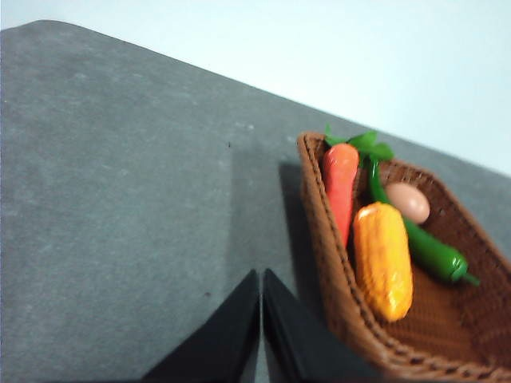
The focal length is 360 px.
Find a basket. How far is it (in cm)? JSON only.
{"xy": [327, 264], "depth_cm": 25.2}
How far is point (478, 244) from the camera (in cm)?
36.4
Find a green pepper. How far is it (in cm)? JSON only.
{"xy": [431, 251], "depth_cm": 35.8}
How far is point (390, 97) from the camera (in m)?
0.735
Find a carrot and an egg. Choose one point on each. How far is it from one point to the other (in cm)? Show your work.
Carrot: at (341, 187), depth: about 37.1 cm
Egg: at (407, 202), depth: about 41.8 cm
Gap in the image plane: about 8.8 cm
Depth gap = 41.8 - 37.1 = 4.7 cm
Total distance = sqrt(gap in the image plane^2 + depth gap^2) = sqrt(8.8^2 + 4.7^2) = 10.0 cm
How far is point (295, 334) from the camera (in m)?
0.081
